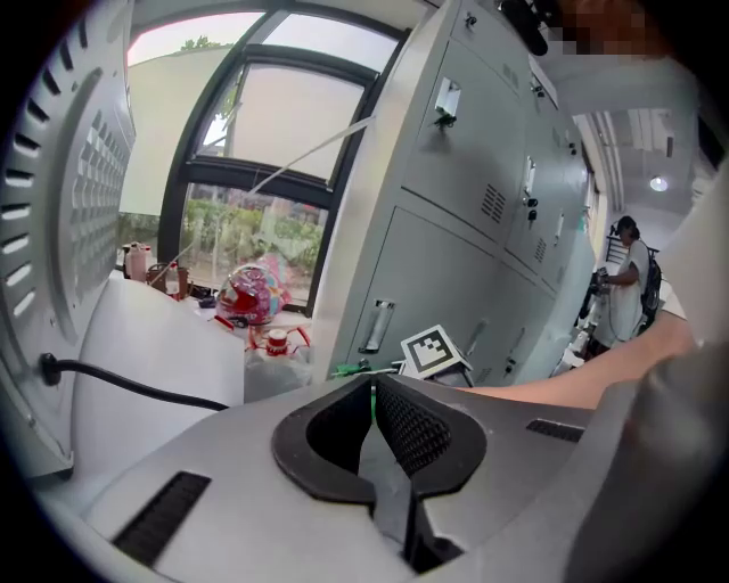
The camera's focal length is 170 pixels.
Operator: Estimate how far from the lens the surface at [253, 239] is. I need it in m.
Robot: 0.823 m
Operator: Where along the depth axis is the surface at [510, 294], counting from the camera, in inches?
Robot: 15.2 in
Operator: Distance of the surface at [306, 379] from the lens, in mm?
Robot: 501 mm
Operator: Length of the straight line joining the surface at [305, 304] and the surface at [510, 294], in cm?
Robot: 94.7 cm
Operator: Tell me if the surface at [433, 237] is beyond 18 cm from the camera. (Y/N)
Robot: Y
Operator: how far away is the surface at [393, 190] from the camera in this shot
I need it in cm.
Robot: 22.9 cm
